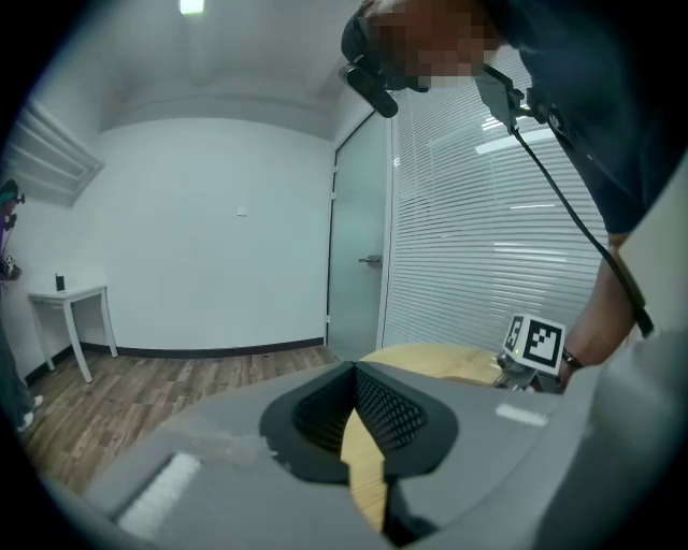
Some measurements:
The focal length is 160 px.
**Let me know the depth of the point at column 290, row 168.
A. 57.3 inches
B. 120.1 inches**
A

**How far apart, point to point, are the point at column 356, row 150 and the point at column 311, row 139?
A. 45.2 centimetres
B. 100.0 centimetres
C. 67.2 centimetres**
C

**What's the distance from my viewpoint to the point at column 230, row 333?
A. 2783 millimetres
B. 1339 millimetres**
B

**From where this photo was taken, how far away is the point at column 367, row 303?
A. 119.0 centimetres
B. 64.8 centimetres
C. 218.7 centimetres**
A

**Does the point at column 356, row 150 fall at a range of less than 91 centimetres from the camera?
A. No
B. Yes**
A

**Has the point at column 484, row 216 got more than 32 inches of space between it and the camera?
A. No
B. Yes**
A

